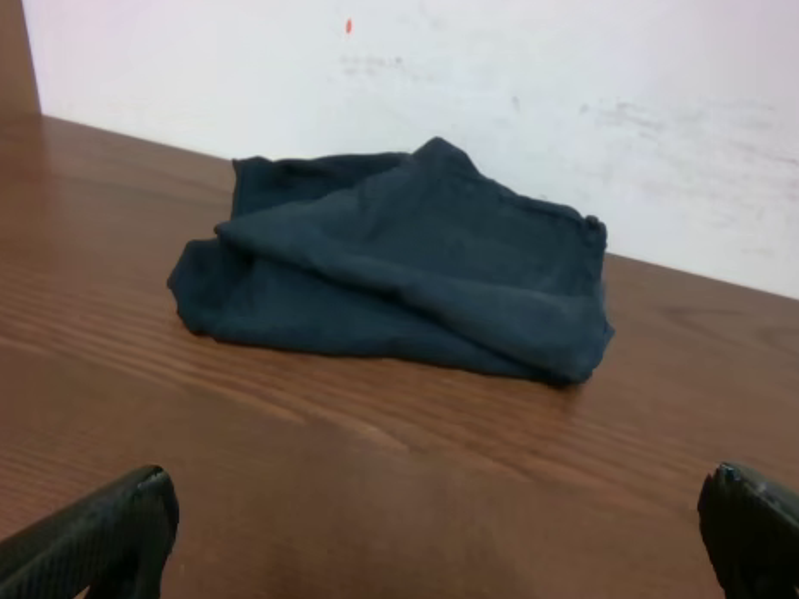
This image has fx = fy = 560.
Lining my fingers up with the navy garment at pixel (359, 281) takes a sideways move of 5.4 cm to the left.
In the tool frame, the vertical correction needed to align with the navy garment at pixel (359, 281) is 8.2 cm down.
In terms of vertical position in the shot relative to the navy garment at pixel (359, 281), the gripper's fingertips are further down.
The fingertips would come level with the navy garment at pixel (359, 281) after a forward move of 26.7 cm.
